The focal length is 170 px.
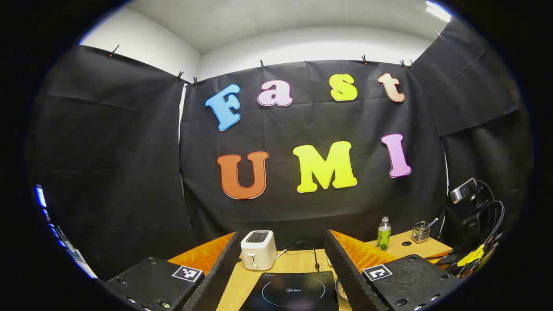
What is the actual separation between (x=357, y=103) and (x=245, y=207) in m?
0.999

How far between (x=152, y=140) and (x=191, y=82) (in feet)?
2.476

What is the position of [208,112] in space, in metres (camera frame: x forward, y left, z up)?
(1.047, 0.475, 0.342)

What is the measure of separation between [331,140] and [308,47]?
1226mm

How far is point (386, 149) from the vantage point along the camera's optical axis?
814 millimetres

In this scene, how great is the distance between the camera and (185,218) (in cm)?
84.2

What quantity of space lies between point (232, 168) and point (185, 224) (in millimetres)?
507

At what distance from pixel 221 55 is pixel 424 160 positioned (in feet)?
7.713

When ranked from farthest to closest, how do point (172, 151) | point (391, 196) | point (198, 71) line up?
point (198, 71) → point (172, 151) → point (391, 196)

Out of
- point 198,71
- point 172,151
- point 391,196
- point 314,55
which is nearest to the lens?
point 391,196

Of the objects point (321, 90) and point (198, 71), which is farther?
point (198, 71)

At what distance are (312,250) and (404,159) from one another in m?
0.777

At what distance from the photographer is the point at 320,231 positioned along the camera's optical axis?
796mm

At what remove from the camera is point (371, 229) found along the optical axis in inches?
29.05

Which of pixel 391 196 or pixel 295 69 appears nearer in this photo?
pixel 391 196

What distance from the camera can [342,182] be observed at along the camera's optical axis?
2.767 feet

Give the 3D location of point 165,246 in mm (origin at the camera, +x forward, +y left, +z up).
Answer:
(632, 633, -566)

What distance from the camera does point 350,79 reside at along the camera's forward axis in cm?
96.4

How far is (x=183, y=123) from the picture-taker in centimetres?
105.1

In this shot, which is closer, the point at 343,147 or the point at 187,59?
the point at 343,147

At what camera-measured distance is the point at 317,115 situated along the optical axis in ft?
3.105

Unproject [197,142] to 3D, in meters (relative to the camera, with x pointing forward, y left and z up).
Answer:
(1.003, 0.518, 0.098)

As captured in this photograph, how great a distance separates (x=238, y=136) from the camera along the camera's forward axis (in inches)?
38.77
